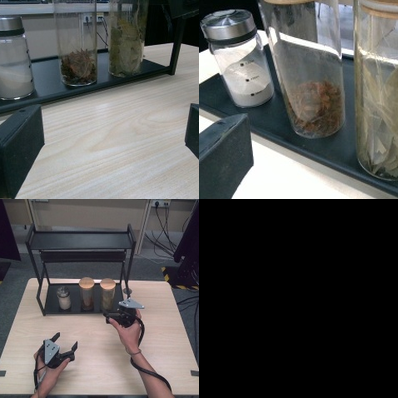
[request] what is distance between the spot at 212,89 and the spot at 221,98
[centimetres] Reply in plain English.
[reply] 3.1 centimetres
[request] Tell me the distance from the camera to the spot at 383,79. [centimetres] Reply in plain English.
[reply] The depth is 14.0 centimetres.
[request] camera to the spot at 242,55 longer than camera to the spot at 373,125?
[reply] Yes
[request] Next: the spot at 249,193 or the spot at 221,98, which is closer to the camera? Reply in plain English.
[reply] The spot at 249,193 is closer.
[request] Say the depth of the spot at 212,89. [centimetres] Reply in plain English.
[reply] Roughly 36.1 centimetres.
